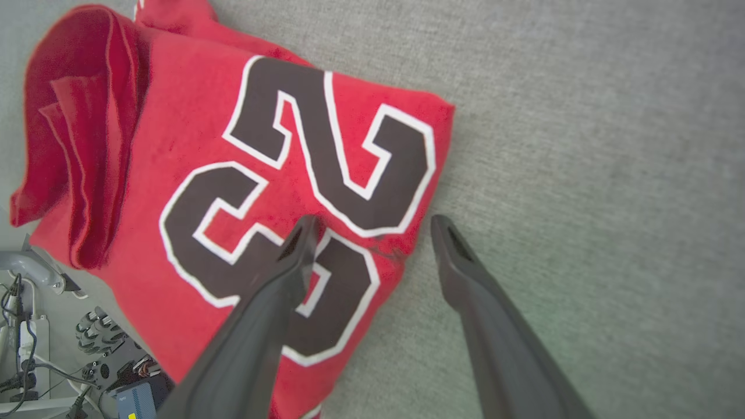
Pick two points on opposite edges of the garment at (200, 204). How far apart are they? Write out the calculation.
Actual span ≈ 14.2 cm
Edge pixels: (145, 340), (267, 41)
Span in pixels = √((267 - 145)² + (340 - 41)²) = 323 px
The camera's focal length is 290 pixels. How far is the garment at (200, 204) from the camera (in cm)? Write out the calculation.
Distance = focal length · actual span / span in pixels = 290 · 14.2 / 323 = 12.7 cm
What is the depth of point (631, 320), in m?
0.091
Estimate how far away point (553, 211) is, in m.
0.099
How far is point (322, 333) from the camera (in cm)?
9.4
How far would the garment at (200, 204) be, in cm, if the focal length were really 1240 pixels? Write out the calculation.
Distance = focal length · actual span / span in pixels = 1240 · 14.2 / 323 = 54.5 cm
